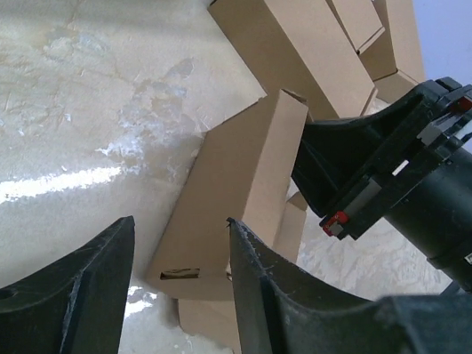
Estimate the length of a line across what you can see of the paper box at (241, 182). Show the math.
Real size ≈ 13.9 cm
Endpoints: (192, 298), (280, 91)
Size in the image = √((280 − 192)² + (298 − 91)²) = 225 px
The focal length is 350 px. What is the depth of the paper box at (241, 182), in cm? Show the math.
Distance = focal length × real size ÷ size in the image = 350 × 13.9 ÷ 225 = 21.6 cm
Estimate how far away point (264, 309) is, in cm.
7.7
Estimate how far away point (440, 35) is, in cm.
62.8
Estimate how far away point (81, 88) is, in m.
0.231
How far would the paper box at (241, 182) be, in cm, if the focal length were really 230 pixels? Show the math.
Distance = focal length × real size ÷ size in the image = 230 × 13.9 ÷ 225 = 14.2 cm
